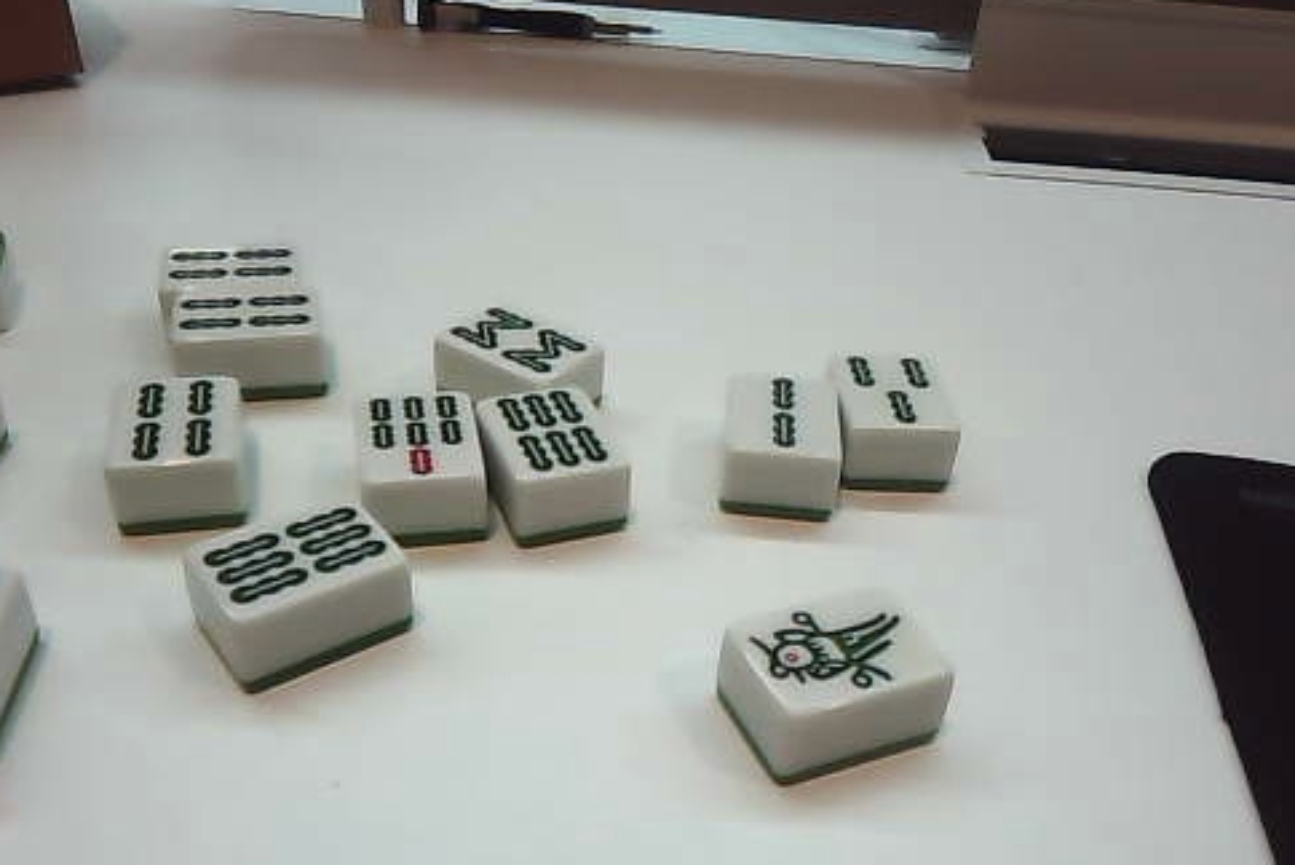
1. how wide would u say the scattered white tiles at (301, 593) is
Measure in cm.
4.7 cm.
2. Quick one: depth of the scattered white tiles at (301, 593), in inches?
10.8 in.
